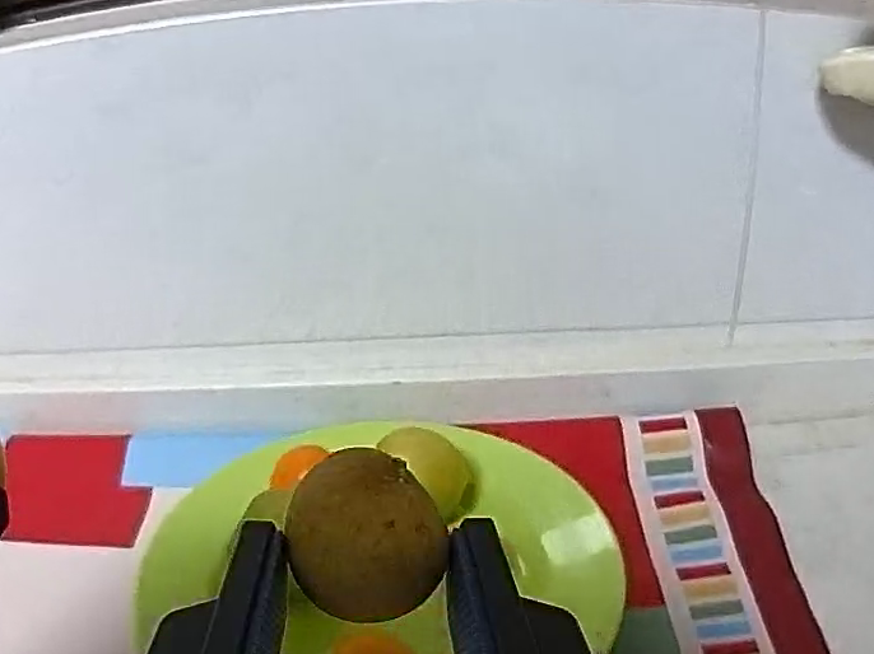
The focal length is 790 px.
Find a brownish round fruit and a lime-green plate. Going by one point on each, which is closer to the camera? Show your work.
Brownish round fruit: pixel (365, 532), depth ≈ 11.1 cm
Lime-green plate: pixel (562, 549), depth ≈ 34.9 cm
Compare the depths: 11.1 < 34.9
Closer: brownish round fruit
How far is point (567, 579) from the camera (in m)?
0.331
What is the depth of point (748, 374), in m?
0.424
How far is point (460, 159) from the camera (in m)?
0.392
